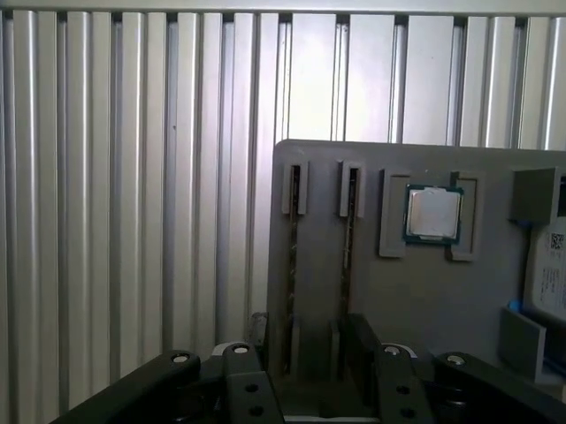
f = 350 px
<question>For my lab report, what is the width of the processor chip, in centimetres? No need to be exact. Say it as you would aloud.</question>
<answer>Three centimetres.</answer>
